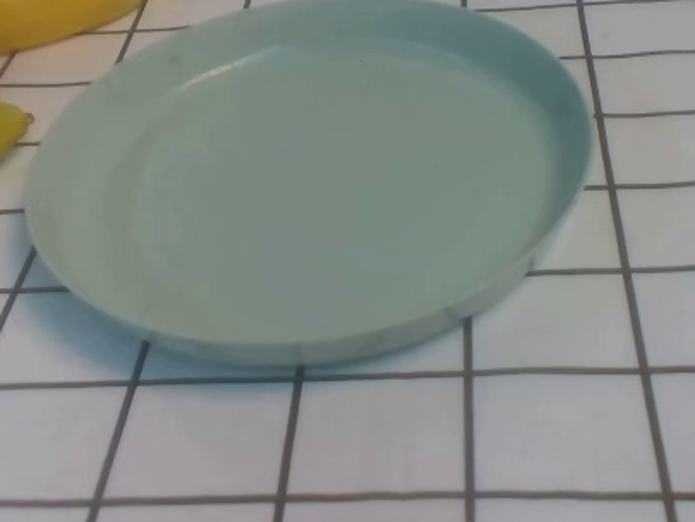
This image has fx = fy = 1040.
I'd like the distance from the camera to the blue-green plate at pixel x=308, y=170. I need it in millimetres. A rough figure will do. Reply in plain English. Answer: Depth: 376 mm.
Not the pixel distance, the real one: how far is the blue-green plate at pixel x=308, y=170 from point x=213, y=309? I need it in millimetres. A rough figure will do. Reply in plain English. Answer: Looks like 73 mm.
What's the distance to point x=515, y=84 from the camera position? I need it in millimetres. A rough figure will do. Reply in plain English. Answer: That's 394 mm.
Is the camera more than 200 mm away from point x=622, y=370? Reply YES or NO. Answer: YES
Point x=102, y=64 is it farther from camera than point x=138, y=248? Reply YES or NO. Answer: YES
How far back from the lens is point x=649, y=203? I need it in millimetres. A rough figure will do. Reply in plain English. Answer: About 343 mm from the camera.
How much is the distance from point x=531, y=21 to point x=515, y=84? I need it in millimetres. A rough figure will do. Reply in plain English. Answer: Best guess: 59 mm.
